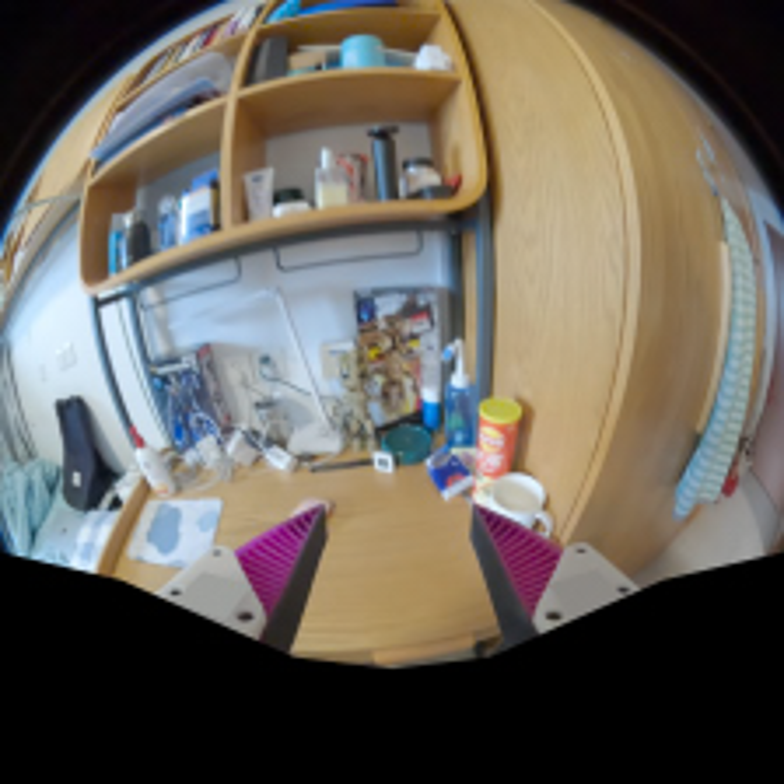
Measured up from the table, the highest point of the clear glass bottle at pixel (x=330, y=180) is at sixty-six centimetres.
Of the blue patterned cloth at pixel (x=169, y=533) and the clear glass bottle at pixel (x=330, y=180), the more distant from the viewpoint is the blue patterned cloth.
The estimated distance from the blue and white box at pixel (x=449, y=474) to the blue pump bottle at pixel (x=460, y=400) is seventeen centimetres.
